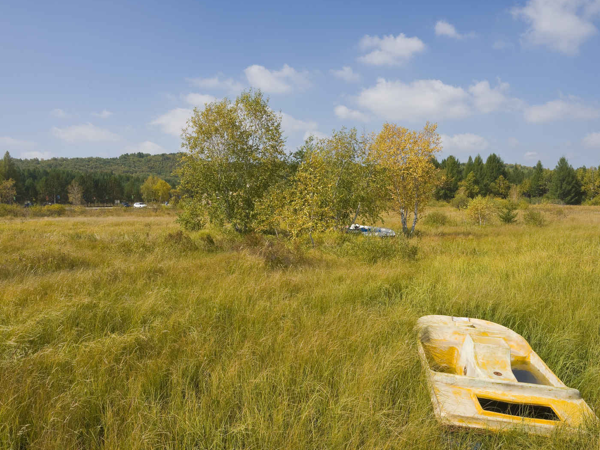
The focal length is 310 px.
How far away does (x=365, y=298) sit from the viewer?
5470 millimetres

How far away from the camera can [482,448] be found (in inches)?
94.3

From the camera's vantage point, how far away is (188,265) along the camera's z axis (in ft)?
24.6

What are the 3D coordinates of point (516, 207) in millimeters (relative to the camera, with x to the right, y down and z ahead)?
(25584, -2063, 36767)

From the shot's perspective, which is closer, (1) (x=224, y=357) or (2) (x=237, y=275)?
(1) (x=224, y=357)

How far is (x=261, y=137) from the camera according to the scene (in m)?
13.9

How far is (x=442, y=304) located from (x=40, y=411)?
5457 millimetres

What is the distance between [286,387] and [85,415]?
5.64ft

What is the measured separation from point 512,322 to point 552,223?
22.0 meters

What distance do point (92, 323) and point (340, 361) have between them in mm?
3417

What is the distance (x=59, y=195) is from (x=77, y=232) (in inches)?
3107

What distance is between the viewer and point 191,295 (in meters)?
5.19

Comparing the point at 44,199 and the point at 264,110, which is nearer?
the point at 264,110

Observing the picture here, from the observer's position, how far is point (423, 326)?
4.17 meters

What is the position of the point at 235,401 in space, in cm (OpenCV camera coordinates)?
(-58, 158, 277)

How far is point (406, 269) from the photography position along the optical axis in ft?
24.7

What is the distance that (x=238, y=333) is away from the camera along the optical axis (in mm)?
3943

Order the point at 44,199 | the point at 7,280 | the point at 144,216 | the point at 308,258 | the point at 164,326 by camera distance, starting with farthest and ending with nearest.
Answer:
1. the point at 44,199
2. the point at 144,216
3. the point at 308,258
4. the point at 7,280
5. the point at 164,326

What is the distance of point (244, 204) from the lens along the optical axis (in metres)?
13.7

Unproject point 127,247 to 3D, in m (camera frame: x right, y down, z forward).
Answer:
(-5.45, 0.70, 9.63)

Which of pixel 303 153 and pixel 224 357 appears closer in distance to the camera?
pixel 224 357

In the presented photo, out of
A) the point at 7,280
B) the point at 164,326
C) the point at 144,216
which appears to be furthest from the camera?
the point at 144,216

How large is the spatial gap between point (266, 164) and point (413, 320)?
10.8 metres
